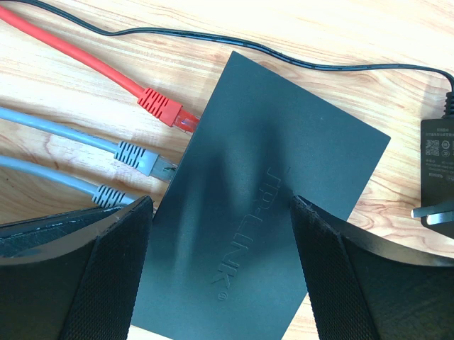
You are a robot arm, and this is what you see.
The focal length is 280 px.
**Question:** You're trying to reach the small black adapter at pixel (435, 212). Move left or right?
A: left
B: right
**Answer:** B

